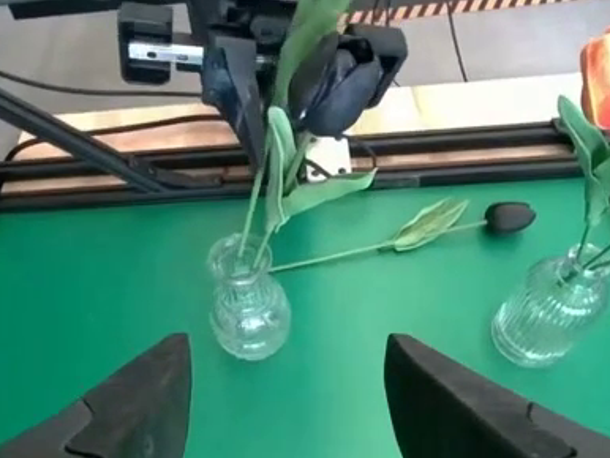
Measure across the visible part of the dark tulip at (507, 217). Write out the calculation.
True size: about 4.7 cm
Edge pixels: (485, 217), (534, 217)
Size in pixels = 534 - 485 = 49 px
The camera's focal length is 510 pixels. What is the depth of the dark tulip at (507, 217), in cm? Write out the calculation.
Depth = focal length * true size / size in pixels = 510 * 4.7 / 49 = 48.9 cm
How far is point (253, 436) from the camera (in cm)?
45.0
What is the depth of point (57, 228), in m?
0.609
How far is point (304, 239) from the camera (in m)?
0.562
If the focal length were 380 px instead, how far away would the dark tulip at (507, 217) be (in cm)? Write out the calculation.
Depth = focal length * true size / size in pixels = 380 * 4.7 / 49 = 36.4 cm
